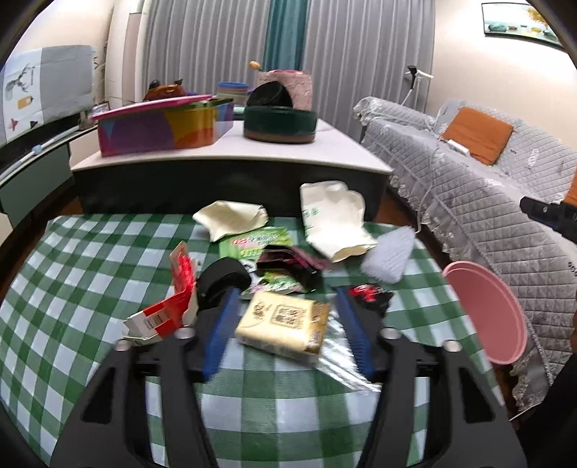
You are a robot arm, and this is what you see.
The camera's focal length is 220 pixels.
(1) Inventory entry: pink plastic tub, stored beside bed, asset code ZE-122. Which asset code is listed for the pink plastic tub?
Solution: The pink plastic tub is listed under asset code ZE-122.
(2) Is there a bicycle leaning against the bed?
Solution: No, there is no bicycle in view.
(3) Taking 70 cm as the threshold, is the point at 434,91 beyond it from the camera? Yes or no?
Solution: Yes
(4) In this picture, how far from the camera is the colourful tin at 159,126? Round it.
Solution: Around 28 cm
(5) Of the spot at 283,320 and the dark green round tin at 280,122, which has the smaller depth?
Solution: The spot at 283,320
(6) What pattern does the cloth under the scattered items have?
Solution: Green and white checks
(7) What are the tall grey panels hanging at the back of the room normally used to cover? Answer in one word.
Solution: Windows
